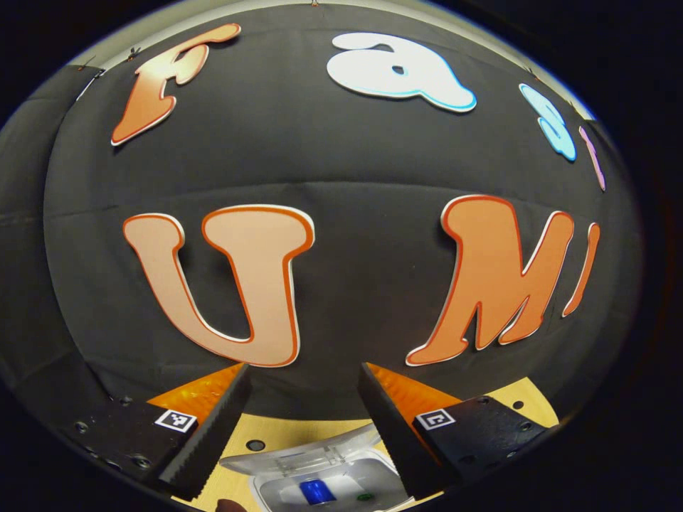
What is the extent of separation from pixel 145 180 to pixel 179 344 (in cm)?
34.4

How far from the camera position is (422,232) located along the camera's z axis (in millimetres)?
266

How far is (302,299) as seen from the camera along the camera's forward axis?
28.8 cm

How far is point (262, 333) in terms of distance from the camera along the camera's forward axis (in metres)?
0.30

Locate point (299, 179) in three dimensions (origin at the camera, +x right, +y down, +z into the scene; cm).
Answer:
(-4.6, -10.0, 24.6)

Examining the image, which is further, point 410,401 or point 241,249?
point 241,249

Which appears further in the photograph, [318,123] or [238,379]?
[318,123]

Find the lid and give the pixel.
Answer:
[301,451]

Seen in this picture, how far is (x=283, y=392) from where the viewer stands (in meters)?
0.38

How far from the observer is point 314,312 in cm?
29.6

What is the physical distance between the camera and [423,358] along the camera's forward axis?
1.123 feet

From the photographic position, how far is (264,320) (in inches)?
11.25

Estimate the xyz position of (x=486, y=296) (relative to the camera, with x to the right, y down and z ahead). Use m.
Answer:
(0.230, 0.067, 0.301)

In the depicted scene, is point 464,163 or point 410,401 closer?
point 410,401

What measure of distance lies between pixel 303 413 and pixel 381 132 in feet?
2.05

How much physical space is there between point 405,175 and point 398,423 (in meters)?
0.26

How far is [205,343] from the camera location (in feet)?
1.05

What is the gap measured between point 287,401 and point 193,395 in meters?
0.42

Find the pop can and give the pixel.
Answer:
(315, 490)
